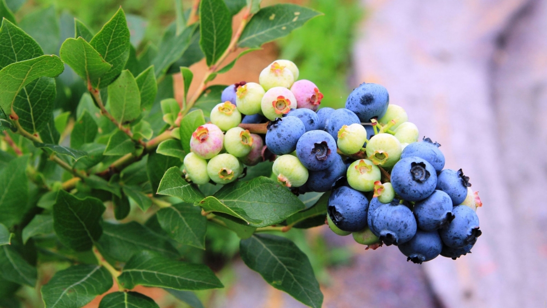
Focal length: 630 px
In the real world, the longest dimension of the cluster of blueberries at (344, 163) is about 9.5 cm.
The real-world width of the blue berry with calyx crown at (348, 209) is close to 1.6 cm.
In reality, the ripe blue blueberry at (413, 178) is 1.5 cm wide.
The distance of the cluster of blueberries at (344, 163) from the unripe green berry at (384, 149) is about 1.9 cm.
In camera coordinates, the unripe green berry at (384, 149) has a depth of 20.4 cm.
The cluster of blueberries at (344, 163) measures 4.8 cm across.
